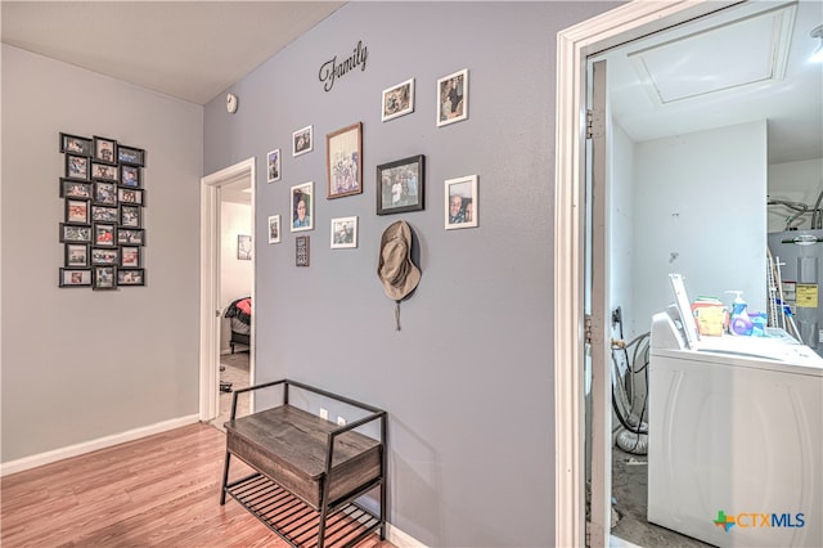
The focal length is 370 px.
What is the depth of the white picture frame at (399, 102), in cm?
170.5
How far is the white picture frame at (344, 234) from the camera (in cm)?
196.3
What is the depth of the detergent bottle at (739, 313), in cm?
213.9
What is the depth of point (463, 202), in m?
1.489
